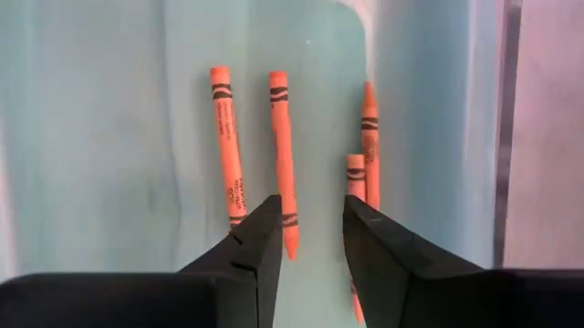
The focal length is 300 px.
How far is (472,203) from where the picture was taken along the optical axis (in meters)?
0.18

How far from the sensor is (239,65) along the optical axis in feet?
0.48

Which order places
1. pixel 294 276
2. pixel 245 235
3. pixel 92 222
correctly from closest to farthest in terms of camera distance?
pixel 245 235 < pixel 92 222 < pixel 294 276

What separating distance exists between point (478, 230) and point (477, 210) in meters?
0.01

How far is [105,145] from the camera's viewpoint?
134 millimetres

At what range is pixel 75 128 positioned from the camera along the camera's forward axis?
0.13 metres

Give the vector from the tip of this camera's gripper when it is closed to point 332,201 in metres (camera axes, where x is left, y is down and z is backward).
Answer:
(-0.012, 0.003, -0.053)

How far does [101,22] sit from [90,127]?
0.05 m

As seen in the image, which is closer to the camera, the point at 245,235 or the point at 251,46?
the point at 245,235

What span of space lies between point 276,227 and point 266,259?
0.02m

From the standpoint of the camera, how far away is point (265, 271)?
0.07 m

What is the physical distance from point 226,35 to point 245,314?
0.437 ft

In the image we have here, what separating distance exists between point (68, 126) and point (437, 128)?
0.19m

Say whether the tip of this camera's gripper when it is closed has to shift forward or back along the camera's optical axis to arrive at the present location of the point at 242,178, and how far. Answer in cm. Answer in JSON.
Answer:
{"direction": "forward", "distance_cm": 3.8}

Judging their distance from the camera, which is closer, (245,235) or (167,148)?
(245,235)

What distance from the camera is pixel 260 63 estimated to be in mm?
150

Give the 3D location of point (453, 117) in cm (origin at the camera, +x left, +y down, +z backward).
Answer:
(-9.6, -2.6, -17.3)

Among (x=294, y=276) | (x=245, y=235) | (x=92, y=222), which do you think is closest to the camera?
(x=245, y=235)

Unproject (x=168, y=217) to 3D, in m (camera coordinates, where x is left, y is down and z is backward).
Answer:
(0.058, 0.027, -0.142)

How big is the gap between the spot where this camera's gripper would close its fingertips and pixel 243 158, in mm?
55

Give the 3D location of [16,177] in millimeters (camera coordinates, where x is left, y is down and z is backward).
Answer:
(117, 7, -125)

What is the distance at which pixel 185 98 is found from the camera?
5.57 inches

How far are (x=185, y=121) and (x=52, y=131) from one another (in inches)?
2.19

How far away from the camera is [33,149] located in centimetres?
12.7

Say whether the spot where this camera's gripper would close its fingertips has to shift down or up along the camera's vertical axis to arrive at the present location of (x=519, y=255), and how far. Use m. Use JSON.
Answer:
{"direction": "down", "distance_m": 0.045}

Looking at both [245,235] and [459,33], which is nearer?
[245,235]

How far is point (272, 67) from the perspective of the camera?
151 mm
